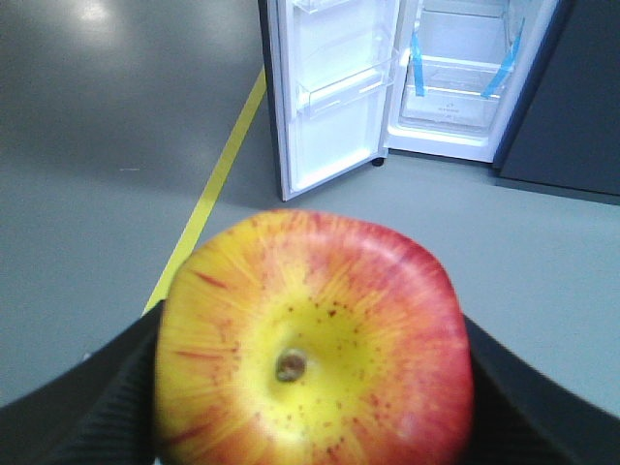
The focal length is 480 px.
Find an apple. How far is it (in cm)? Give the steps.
Pixel: (310, 339)
Edges: (159, 337), (467, 337)
Size in pixels = 467 - 159 = 308 px
Actual size: about 5.9 cm
Distance from the camera = focal length * actual size / size in pixels = 480 * 5.9 / 308 = 9.2 cm
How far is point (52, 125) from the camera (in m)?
1.798
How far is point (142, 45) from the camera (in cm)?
211.4
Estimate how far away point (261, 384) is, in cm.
8.8
